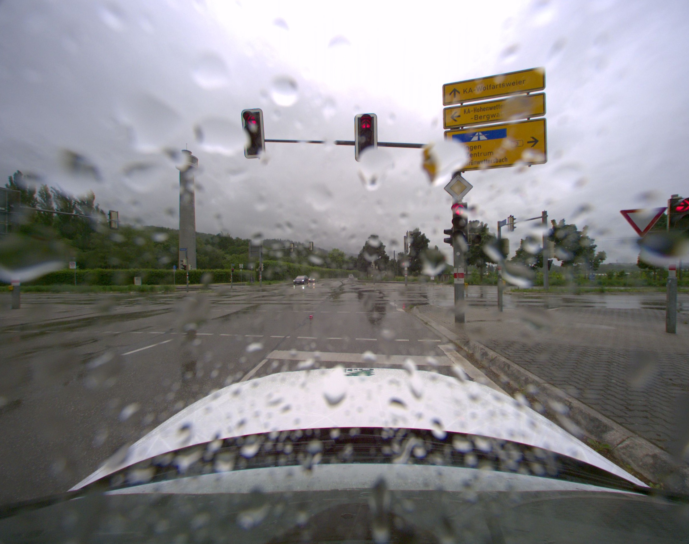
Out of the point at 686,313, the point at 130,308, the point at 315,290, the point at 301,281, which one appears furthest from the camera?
the point at 301,281

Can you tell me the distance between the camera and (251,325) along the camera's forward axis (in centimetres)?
762

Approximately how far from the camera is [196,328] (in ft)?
24.5

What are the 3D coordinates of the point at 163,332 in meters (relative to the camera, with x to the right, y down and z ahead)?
(-4.97, 1.64, 6.91)

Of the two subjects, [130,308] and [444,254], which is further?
[130,308]

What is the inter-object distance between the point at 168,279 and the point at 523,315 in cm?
5088

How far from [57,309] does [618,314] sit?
23549 millimetres

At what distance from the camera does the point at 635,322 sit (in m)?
7.19

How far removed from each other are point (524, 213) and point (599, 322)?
3.84m

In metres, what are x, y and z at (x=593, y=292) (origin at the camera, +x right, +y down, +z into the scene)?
(15.57, 1.40, 16.42)

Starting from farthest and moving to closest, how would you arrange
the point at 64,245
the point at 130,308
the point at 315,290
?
the point at 64,245, the point at 315,290, the point at 130,308

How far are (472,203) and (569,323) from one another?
4.31m

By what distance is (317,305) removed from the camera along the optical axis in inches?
484

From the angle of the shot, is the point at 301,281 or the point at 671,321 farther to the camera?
the point at 301,281

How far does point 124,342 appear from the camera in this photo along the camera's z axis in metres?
5.92

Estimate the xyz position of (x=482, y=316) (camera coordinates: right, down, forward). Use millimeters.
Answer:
(4372, 1494, 8440)

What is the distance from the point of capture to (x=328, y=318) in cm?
879

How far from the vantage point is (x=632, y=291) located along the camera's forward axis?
53.0 feet

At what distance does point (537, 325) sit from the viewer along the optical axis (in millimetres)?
7026

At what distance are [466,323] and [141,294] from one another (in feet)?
99.0

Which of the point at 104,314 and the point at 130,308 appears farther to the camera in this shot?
the point at 130,308

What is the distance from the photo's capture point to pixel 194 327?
748cm

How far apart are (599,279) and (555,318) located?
32669mm
